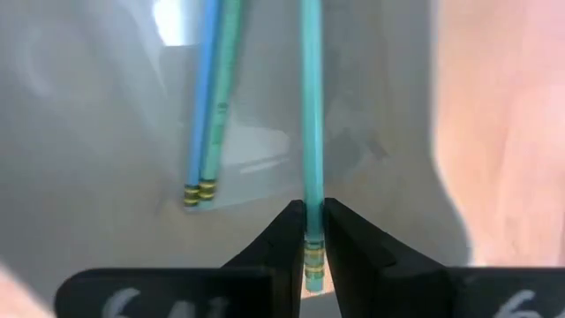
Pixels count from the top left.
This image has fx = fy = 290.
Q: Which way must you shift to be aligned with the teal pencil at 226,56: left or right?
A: left
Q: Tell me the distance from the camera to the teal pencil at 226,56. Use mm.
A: 133mm
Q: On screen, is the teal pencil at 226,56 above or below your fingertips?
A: above
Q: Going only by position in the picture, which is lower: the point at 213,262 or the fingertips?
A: the point at 213,262
